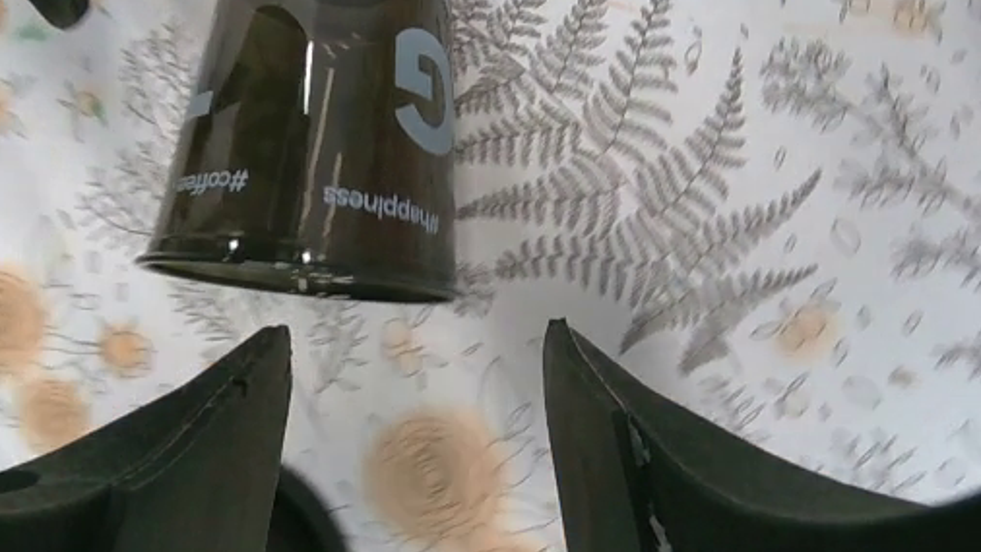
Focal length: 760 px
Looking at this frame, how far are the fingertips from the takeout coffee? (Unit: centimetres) 4.7 centimetres
